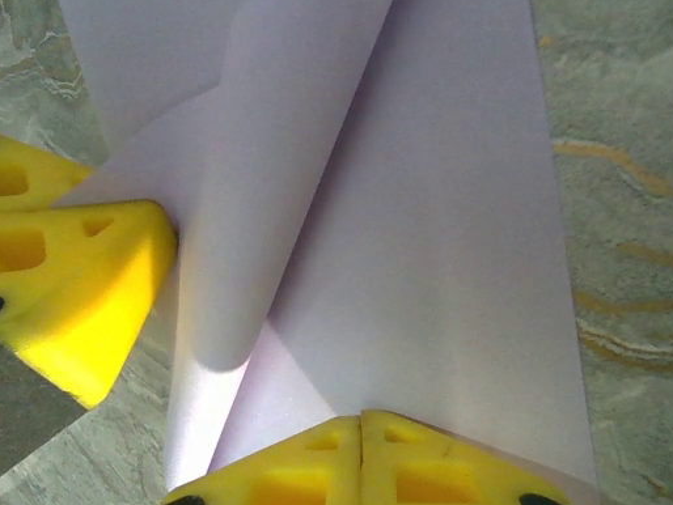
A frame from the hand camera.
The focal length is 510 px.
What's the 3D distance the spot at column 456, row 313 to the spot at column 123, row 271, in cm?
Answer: 6.3cm
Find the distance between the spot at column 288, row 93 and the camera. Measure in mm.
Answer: 83mm
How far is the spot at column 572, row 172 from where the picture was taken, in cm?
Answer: 6.1cm
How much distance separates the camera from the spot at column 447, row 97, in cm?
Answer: 6.8cm
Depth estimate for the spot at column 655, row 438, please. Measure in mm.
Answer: 63mm
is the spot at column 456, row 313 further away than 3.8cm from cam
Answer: yep
